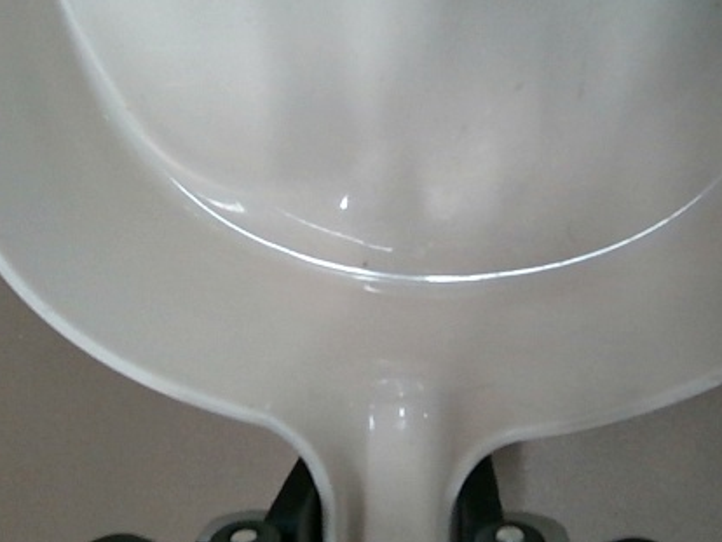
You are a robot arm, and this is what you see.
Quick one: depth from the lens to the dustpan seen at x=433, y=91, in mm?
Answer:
Close to 184 millimetres.
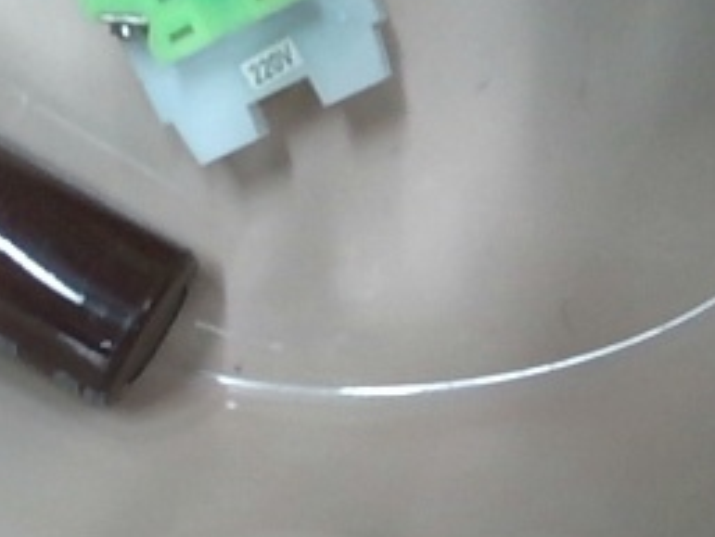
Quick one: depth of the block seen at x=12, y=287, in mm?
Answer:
Close to 177 millimetres.
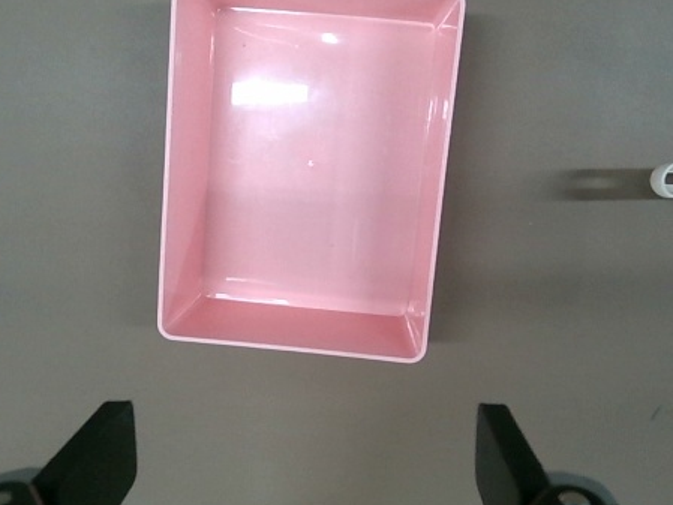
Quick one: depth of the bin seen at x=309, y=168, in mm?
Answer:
Close to 589 millimetres.
